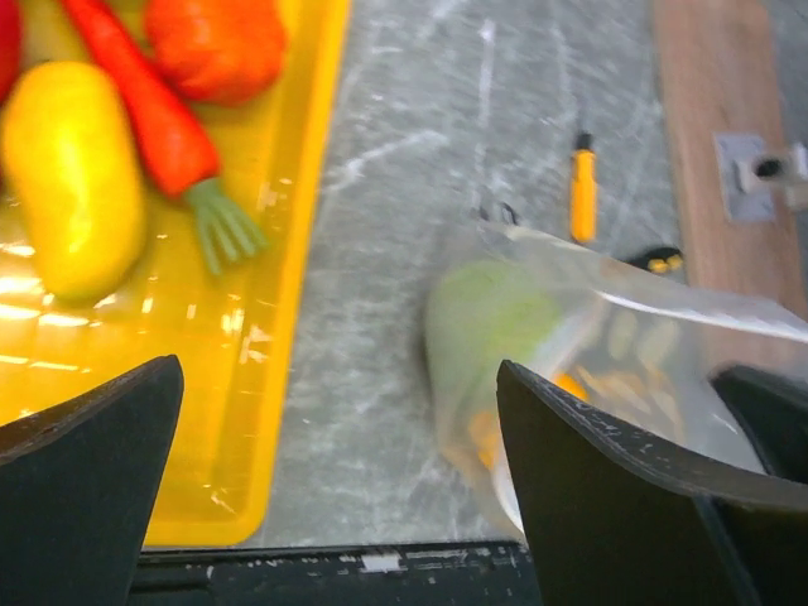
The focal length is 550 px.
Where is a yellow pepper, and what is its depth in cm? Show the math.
Pixel: (66, 148)
Endpoints: (42, 64), (107, 293)
Size in the image = sqrt((107 - 42)^2 + (293 - 64)^2) = 238 px
Actual size ≈ 11.6 cm
Distance = focal length * actual size / size in the image = 550 * 11.6 / 238 = 26.8 cm
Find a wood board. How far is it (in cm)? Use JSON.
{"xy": [713, 32], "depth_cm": 61.1}
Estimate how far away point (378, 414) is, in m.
0.388
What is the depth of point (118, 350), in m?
0.310
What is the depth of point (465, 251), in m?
0.433
